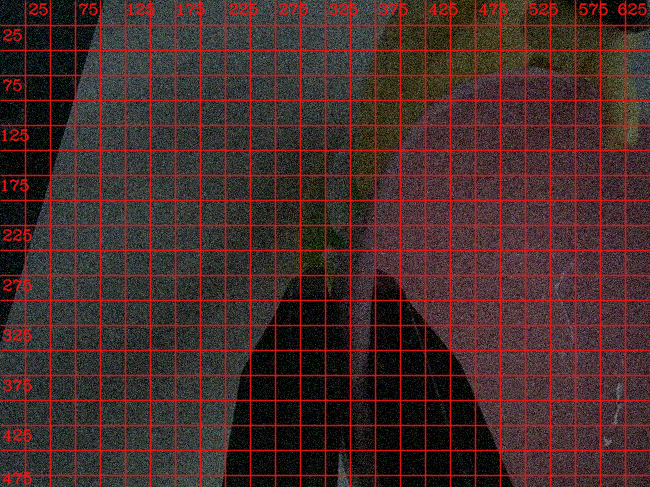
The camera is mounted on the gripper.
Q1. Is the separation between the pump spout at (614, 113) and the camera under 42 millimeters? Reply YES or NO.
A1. NO

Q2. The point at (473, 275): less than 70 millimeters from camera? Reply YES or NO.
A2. NO

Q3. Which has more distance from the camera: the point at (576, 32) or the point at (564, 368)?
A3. the point at (564, 368)

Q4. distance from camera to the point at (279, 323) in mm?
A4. 71 millimeters

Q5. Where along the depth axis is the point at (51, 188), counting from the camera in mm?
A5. 248 millimeters

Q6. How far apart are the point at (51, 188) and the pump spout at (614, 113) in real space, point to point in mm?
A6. 284 millimeters

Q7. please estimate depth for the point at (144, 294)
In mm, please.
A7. 245 millimeters

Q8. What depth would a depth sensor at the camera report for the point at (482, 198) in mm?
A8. 137 millimeters

